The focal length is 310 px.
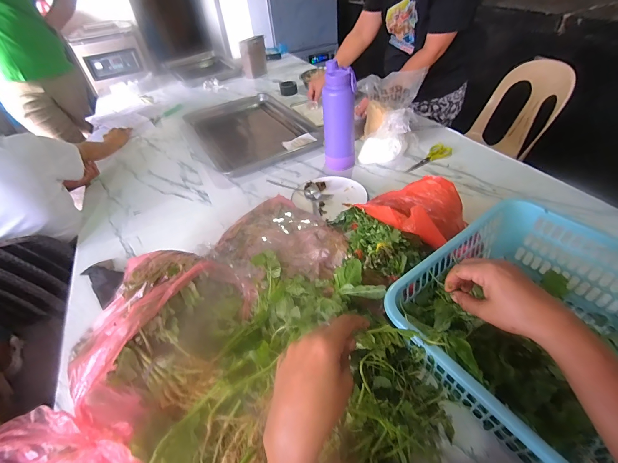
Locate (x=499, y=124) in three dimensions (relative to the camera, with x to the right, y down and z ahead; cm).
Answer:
(91.2, -51.0, 147.0)

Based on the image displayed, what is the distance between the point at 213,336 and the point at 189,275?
114mm

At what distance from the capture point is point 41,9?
1.70 m

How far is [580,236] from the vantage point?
538 mm

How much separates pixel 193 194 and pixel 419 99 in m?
0.92

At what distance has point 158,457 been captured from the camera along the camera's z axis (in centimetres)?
40.1

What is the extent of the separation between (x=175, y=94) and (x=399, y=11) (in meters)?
1.26

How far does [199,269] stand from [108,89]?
1916 millimetres

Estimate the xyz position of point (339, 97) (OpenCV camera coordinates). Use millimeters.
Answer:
(83, -365, 836)

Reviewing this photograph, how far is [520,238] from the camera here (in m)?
0.61

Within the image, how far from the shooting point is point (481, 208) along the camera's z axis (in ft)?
2.66

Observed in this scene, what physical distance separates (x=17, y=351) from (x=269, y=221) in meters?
1.65

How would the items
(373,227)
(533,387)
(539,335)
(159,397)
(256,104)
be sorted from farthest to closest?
(256,104) → (373,227) → (159,397) → (533,387) → (539,335)

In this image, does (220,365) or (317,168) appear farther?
(317,168)

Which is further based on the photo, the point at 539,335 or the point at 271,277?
the point at 271,277

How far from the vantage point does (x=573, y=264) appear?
560 millimetres

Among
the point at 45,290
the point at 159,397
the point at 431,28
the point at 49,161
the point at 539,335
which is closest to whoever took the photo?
the point at 539,335

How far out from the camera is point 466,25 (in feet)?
3.45

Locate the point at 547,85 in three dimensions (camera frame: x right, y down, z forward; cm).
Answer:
(96.1, -58.9, 124.0)

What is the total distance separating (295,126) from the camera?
1.27 metres

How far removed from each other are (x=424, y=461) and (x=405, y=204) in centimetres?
44.8

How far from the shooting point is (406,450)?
40.8 centimetres
